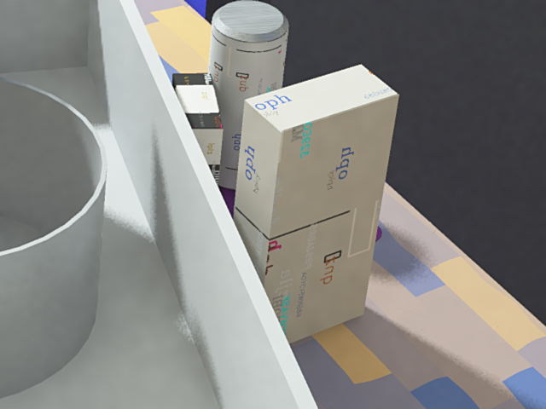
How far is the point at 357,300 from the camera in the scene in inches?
43.92

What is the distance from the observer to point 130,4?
3.919ft

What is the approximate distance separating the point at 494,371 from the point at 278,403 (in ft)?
0.75

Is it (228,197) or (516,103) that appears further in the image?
(516,103)

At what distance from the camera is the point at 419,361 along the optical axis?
3.607 ft

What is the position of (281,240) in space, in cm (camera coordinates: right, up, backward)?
(0.5, -2.2, -103.5)

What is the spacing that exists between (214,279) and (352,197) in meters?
0.10

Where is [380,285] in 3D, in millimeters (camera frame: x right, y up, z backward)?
(74, -56, -1158)

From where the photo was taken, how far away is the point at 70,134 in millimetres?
1096

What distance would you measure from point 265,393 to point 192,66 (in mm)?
478

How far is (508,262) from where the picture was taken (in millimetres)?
1607

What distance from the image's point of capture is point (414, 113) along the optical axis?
1670 millimetres

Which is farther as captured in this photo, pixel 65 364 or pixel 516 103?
pixel 516 103

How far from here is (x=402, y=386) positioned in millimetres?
1079

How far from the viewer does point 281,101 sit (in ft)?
3.30

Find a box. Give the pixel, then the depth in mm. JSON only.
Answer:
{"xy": [315, 194], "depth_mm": 1029}

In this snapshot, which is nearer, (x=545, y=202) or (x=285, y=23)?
(x=285, y=23)

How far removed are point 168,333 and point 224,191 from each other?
0.17 metres
